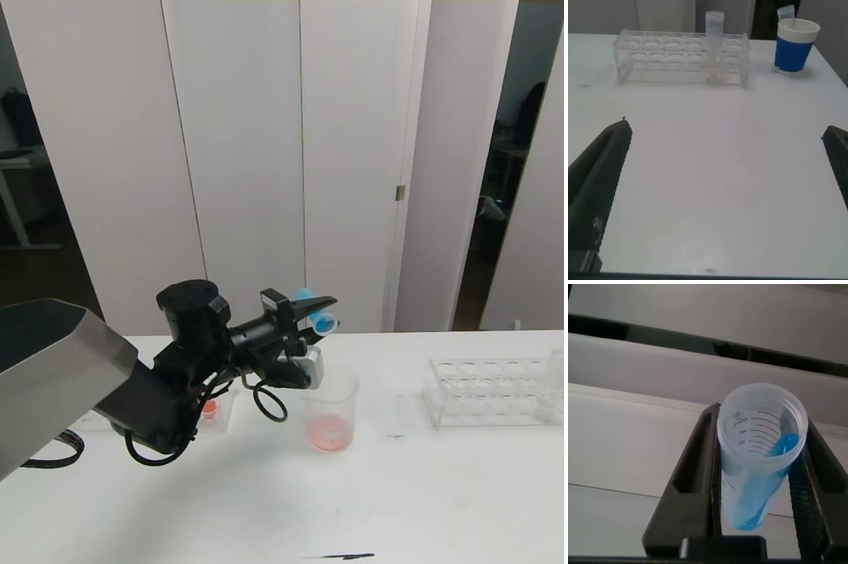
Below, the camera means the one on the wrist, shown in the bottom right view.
How much farther the spot at (607, 303) is than the spot at (584, 351) from the camera: 36.0 cm.
Of the two, the spot at (838, 452) and the spot at (740, 381), the farther is the spot at (740, 381).
The distance between the lens and the spot at (678, 343) is 144.8 cm.
Between the spot at (614, 485) and the spot at (733, 329), the one more in the foreground is the spot at (614, 485).
Between the spot at (614, 485) and the spot at (740, 381), the distance is 67.7 cm.
